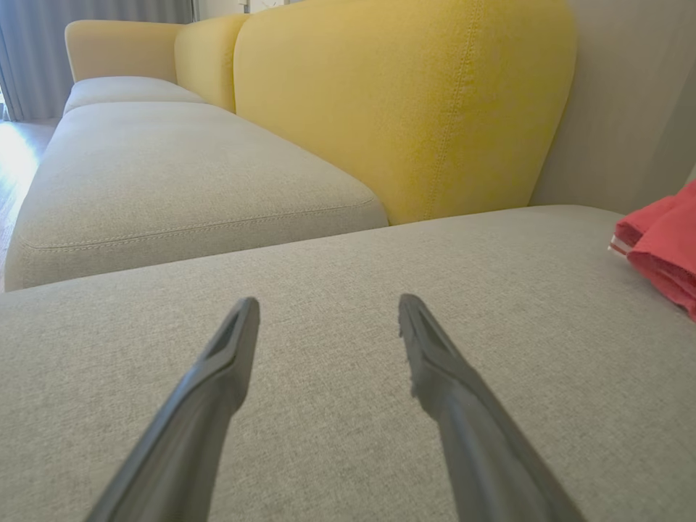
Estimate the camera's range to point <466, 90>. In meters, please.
Roughly 0.546m.
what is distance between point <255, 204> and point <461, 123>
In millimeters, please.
Roughly 342mm.
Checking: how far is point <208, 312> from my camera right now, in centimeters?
Roughly 23.6cm.
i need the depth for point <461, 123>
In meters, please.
Roughly 0.569m.
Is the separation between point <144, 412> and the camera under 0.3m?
Yes.
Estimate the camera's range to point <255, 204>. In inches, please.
Roughly 20.4in.
